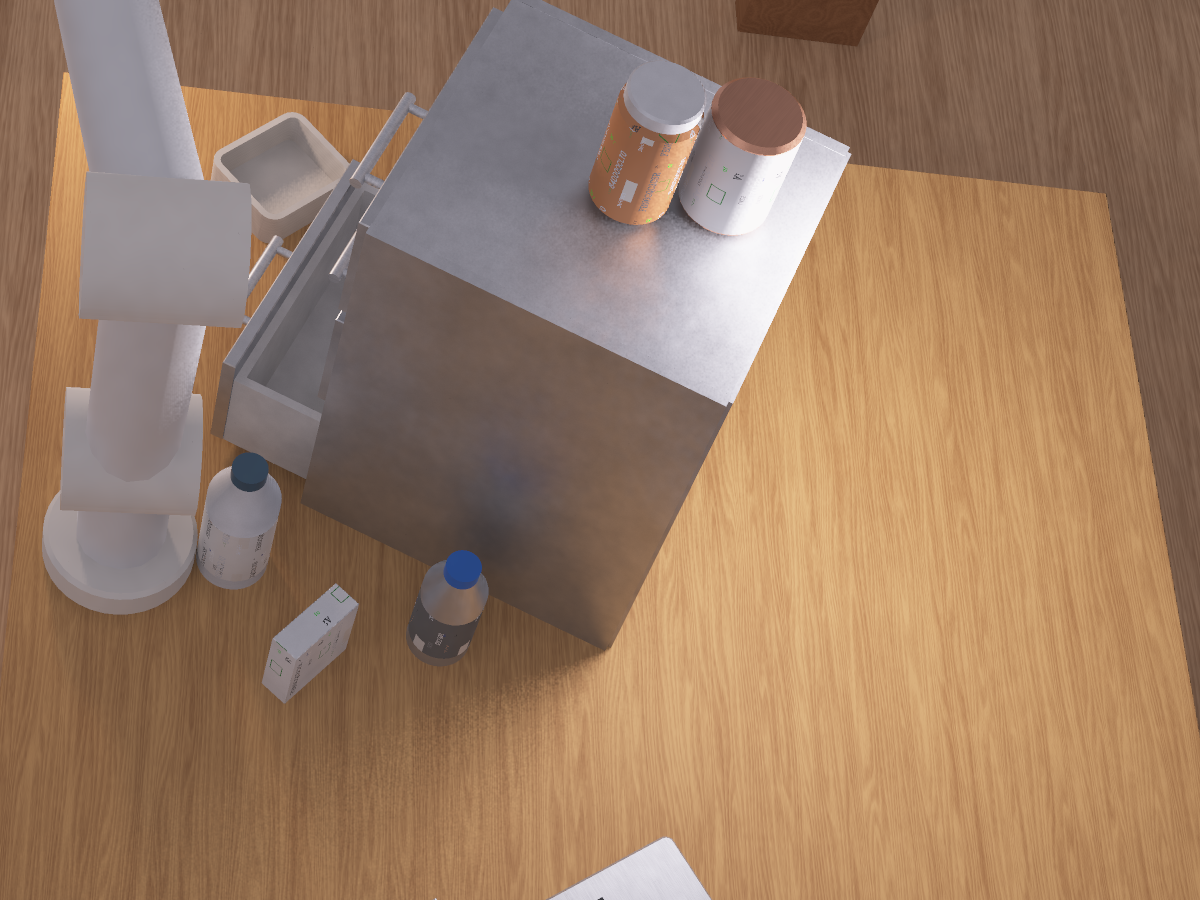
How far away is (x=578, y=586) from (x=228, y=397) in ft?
1.124

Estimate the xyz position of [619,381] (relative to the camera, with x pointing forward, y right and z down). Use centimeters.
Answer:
(188.1, 1.5, -5.2)

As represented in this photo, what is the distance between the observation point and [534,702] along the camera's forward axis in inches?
84.61

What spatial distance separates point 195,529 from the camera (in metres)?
2.126

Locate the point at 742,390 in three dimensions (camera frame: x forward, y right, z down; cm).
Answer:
(237.0, 13.6, -5.7)

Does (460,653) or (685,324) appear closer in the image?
(685,324)

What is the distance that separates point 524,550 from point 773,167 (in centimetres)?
43.4

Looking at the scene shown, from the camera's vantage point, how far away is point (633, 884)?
2.068m

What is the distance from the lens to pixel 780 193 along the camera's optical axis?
1973mm

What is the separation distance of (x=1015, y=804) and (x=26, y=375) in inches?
56.75

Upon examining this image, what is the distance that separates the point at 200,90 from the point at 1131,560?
100.2 centimetres

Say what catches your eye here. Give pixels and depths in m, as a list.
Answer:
- can (741,155): 1.853 m

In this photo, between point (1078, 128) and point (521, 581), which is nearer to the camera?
point (521, 581)

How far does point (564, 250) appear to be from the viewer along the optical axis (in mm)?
1896

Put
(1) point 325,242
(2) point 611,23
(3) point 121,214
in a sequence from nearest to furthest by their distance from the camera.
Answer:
(3) point 121,214 < (1) point 325,242 < (2) point 611,23

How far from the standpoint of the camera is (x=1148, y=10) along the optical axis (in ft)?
12.630

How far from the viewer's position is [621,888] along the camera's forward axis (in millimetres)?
2064

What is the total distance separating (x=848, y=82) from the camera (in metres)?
3.632
